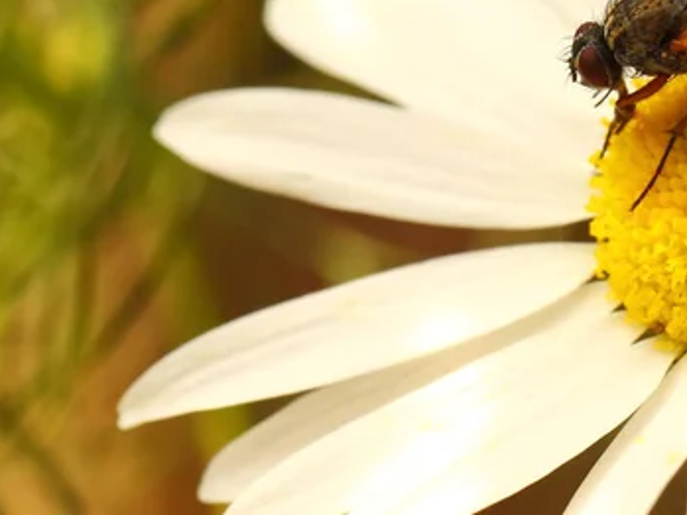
Relative to the camera, the elongated white petal near [357, 327] sits at a depth of 0.073 meters.
Seen from the camera, the spot at [619, 136] lies at a depth of 0.073 meters.
The camera is separated from the spot at [621, 24] by 0.070 meters.
